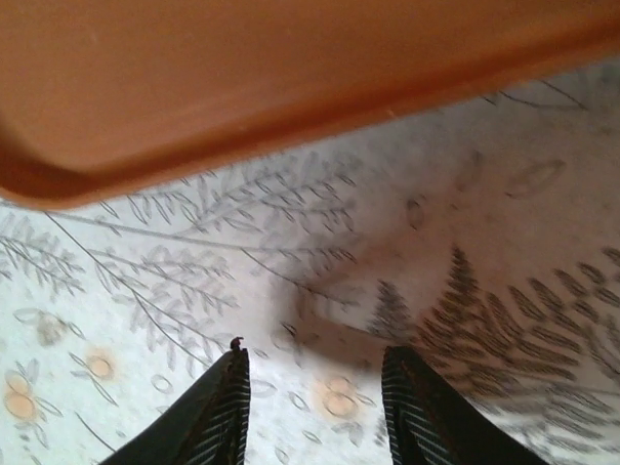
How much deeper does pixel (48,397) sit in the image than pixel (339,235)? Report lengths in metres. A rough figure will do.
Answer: about 0.04 metres
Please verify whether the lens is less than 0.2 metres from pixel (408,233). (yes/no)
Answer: yes
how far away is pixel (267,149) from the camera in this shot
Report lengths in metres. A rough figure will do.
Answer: about 0.09 metres
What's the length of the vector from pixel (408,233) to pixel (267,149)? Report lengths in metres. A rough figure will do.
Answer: about 0.04 metres
